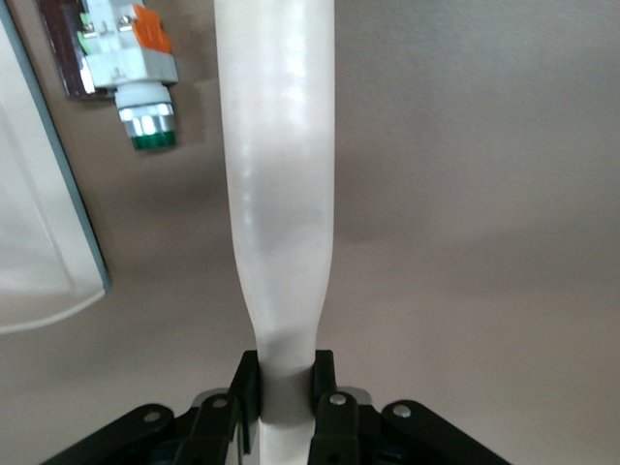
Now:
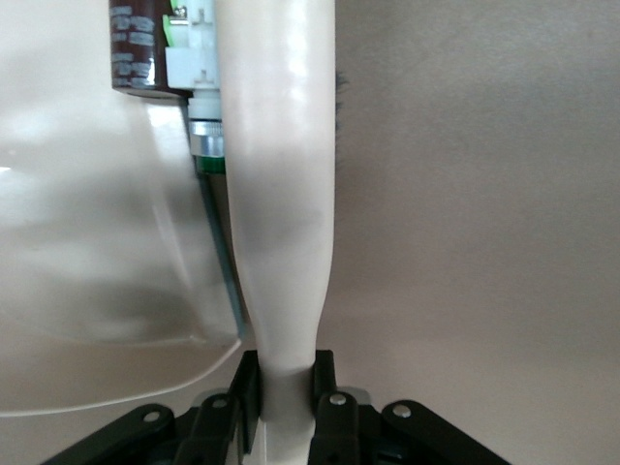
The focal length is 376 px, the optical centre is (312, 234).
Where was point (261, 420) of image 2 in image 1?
moved
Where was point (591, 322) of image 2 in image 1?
[378, 270]
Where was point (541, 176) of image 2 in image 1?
hidden
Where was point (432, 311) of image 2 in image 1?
hidden
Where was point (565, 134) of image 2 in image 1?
hidden
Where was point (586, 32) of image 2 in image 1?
hidden
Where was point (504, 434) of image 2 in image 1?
hidden
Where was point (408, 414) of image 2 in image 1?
on the gripper
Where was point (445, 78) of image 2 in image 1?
hidden
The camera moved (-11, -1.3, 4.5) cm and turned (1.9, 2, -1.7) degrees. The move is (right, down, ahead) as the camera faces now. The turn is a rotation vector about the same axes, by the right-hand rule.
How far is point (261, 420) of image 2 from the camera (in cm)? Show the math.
Match in image 1: it moved, so can't triangulate
Estimated depth ≈ 14.5 cm
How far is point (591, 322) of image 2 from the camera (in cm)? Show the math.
Match in image 1: (378, 270)
Lens distortion: small
Corrected for the turn = (378, 270) rotated by (-1.9, -2, 1.7) degrees = (363, 284)
Disparity in x = 363 - 591 = -228 px
Pixels from centre = 363 - 312 = 51 px
Depth = (focal length × move right - pixels from centre × move ahead) / disparity = (376 × (-11) - 51 × 4.5) / (-228) = (-4136 - 229.5) / (-228) = -4365.5 / (-228) = 19.1 cm
